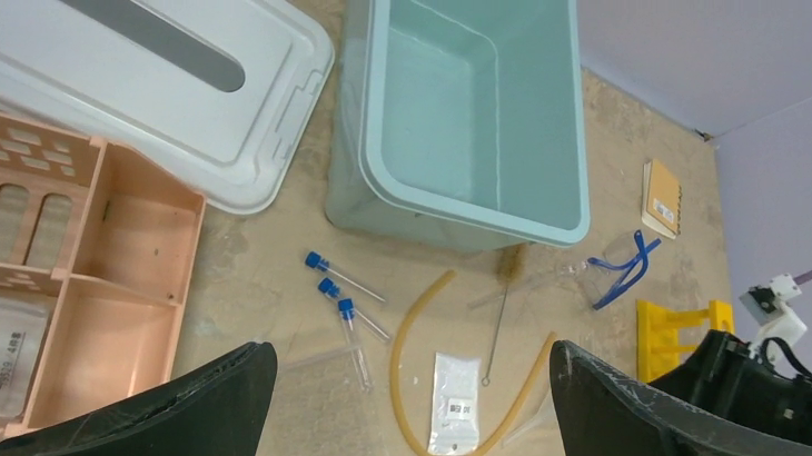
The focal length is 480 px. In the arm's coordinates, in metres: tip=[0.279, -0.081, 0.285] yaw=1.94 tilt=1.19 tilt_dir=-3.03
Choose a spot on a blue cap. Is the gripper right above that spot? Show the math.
Blue cap: at (328, 288)
Where the gripper would land: (234, 385)
Offset right in the picture ≈ 0.068 m
Offset up in the picture ≈ 0.084 m
Picture right, in the arm's axes = (cos(yaw), sin(yaw)) = (cos(1.94), sin(1.94)) = (-0.361, 0.933)
Picture up, in the arm's axes = (-sin(yaw), cos(yaw)) = (-0.933, -0.361)
Move = offset right × picture right + offset up × picture up = 0.068 × (-0.361, 0.933) + 0.084 × (-0.933, -0.361) = (-0.103, 0.033) m
Goal = tip + move = (0.279, -0.081) + (-0.103, 0.033) = (0.176, -0.048) m
Distance to move = √((-0.103)² + 0.033²) = 0.108 m
Lined up (within 0.02 m)? 0.108 ≥ 0.02, so no
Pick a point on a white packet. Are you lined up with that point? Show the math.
White packet: at (456, 433)
Where the gripper would land: (234, 385)
Offset right in the picture ≈ 0.211 m
Offset up in the picture ≈ -0.039 m
Picture right, in the arm's axes = (cos(yaw), sin(yaw)) = (cos(1.94), sin(1.94)) = (-0.361, 0.933)
Picture up, in the arm's axes = (-sin(yaw), cos(yaw)) = (-0.933, -0.361)
Move = offset right × picture right + offset up × picture up = 0.211 × (-0.361, 0.933) + (-0.039) × (-0.933, -0.361) = (-0.040, 0.211) m
Goal = tip + move = (0.279, -0.081) + (-0.040, 0.211) = (0.239, 0.130) m
Distance to move = √((-0.040)² + 0.211²) = 0.215 m
Lined up (within 0.02 m)? 0.215 ≥ 0.02, so no
